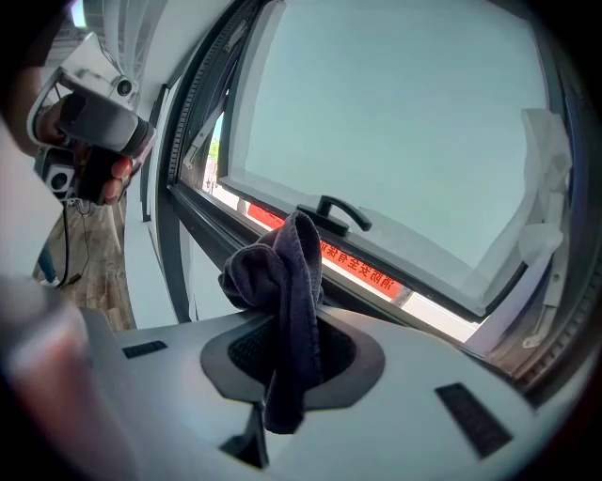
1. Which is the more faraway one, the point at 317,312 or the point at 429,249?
the point at 429,249
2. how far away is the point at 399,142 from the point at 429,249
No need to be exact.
~20 cm
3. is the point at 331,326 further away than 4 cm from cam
yes
